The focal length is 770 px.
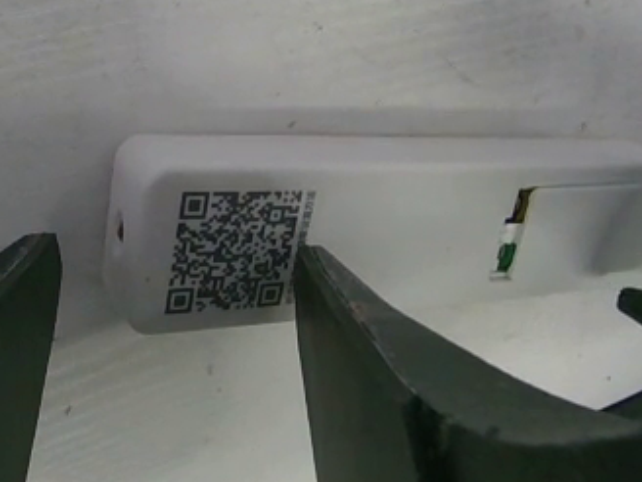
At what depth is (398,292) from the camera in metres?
0.17

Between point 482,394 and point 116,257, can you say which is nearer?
point 482,394

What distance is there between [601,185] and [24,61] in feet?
0.45

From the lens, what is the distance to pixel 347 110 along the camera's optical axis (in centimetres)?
17.4

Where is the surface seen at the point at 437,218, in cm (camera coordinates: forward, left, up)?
(17.1, -2.4, 0.5)

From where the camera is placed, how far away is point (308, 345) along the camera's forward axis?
0.14m

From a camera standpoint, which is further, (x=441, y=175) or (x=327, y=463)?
(x=441, y=175)

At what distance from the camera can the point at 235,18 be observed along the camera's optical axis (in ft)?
0.49

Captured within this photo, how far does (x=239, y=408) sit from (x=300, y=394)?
0.057 feet

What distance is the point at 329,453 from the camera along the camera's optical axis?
117mm

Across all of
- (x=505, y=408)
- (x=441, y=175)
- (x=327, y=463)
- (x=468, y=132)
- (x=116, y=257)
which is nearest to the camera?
(x=505, y=408)

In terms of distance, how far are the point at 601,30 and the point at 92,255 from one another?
0.457ft

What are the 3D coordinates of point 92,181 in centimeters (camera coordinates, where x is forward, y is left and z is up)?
(14.9, 4.5, 1.2)

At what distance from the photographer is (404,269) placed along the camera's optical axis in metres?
0.17

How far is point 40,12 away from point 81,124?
0.02m

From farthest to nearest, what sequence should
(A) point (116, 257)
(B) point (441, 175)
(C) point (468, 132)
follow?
(C) point (468, 132) → (B) point (441, 175) → (A) point (116, 257)

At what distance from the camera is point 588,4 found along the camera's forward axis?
19.7cm

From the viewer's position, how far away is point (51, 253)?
0.14 meters

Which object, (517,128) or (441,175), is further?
(517,128)

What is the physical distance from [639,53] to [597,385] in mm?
112

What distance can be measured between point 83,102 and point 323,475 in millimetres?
78

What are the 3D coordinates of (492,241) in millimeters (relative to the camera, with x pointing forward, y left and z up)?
(183, -38, 0)

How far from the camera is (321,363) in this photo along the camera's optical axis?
0.12 metres
